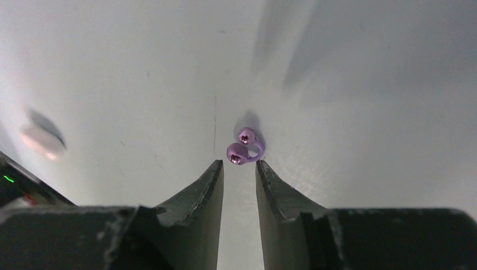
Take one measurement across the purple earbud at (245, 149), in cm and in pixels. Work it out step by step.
True size ≈ 2.7 cm
Edge pixels: (232, 162), (257, 138)
Apparent size = √((257 - 232)² + (162 - 138)²) = 35 px
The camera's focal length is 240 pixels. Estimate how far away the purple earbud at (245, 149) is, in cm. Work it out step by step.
Depth = focal length · true size / apparent size = 240 · 2.7 / 35 = 18.5 cm
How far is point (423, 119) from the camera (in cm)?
12.7
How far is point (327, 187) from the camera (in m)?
0.18
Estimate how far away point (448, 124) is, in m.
0.12
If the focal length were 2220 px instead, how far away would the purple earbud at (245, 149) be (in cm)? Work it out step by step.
Depth = focal length · true size / apparent size = 2220 · 2.7 / 35 = 171.3 cm
